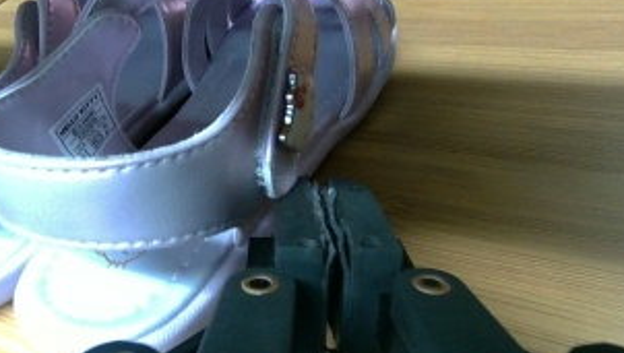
**Question:** If I'm looking through this camera, how far away is the spot at pixel (476, 290)?
**Answer:** Maybe 0.109 m.

**Question:** Straight-line distance, the spot at pixel (476, 290) to the spot at pixel (525, 296)?
**Answer:** My estimate is 0.010 m.

**Question:** The spot at pixel (116, 290) — depth?
**Answer:** 0.100 m, roughly.

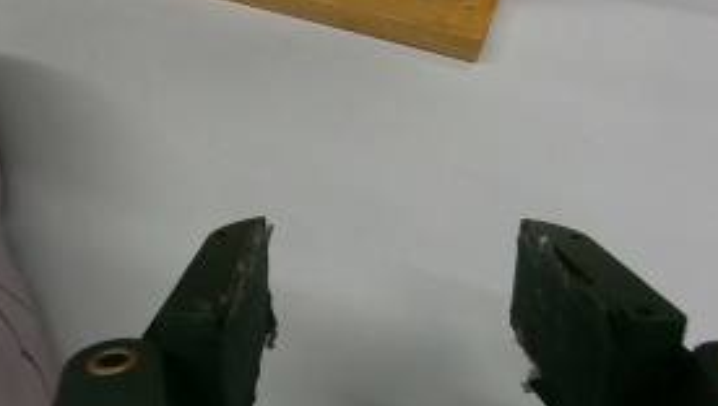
**Question:** If I'm looking through this camera, how far away is the spot at pixel (563, 186)?
**Answer:** Maybe 0.171 m.

**Question:** Straight-line distance, the spot at pixel (487, 342) to the spot at pixel (251, 126)?
**Answer:** My estimate is 0.098 m.

**Question:** The spot at pixel (53, 326) — depth?
**Answer:** 0.135 m, roughly.

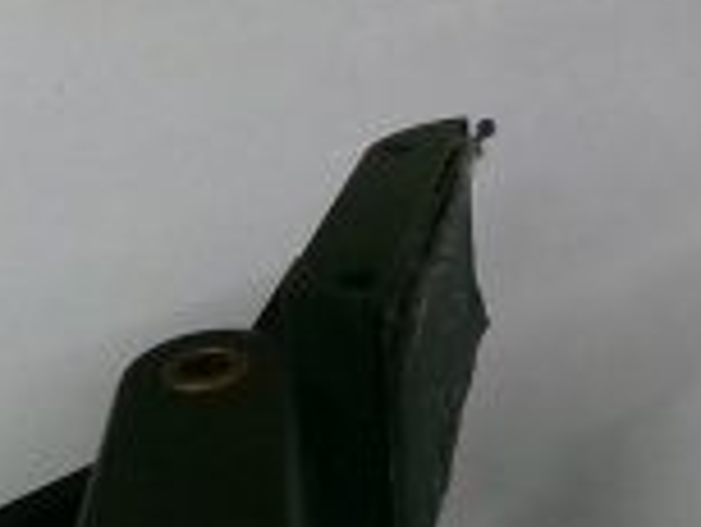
**Question:** If I'm looking through this camera, how far away is the spot at pixel (423, 327)?
**Answer:** Maybe 0.080 m.

**Question:** Straight-line distance, the spot at pixel (529, 98) to the spot at pixel (153, 121)?
**Answer:** My estimate is 0.059 m.

**Question:** The spot at pixel (432, 52) — depth?
**Answer:** 0.169 m, roughly.

